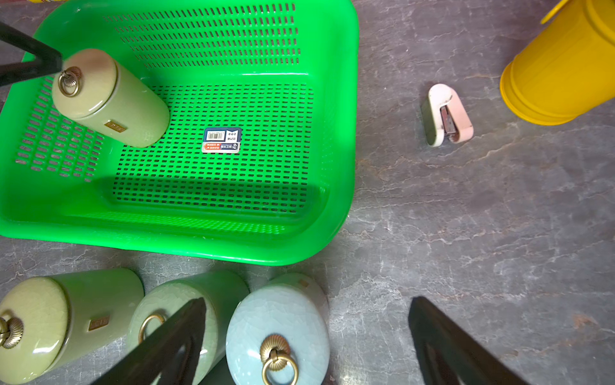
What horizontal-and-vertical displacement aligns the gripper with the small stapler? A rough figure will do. 16 cm right, 5 cm up
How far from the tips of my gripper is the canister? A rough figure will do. Roughly 29 cm
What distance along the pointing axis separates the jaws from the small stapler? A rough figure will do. Roughly 20 cm
